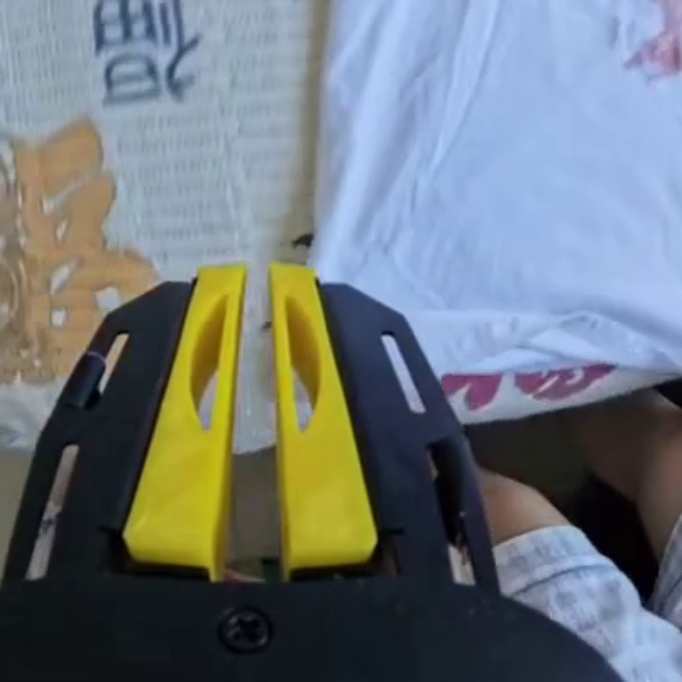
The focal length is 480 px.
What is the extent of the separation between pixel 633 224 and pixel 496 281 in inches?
4.77

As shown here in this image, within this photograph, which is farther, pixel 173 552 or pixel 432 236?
pixel 432 236

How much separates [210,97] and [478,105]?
161 millimetres

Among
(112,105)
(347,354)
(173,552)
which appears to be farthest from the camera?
(112,105)

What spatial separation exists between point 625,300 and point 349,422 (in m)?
0.327

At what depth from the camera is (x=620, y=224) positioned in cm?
30.7

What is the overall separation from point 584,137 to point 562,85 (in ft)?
0.124

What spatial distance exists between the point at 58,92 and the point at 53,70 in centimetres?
1.5

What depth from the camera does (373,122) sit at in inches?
9.85

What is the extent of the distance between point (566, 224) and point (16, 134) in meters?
0.363

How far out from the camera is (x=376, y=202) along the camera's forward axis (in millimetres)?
271

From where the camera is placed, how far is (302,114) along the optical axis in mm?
255

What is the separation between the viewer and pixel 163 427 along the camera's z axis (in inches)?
3.07

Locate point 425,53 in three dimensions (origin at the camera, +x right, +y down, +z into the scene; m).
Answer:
(0.054, -0.161, 0.241)

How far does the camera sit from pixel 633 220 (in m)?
0.309

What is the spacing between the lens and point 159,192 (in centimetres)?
26.1

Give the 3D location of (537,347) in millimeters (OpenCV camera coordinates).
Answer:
(137, 8, 324)

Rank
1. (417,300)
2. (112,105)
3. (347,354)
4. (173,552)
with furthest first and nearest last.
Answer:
(417,300) → (112,105) → (347,354) → (173,552)

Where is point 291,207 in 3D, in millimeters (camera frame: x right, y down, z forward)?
(-29, -79, 278)

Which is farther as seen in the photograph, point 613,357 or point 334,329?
point 613,357

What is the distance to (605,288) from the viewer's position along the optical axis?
322 millimetres

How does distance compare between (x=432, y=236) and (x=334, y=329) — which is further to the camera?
(x=432, y=236)

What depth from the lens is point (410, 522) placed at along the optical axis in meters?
0.072
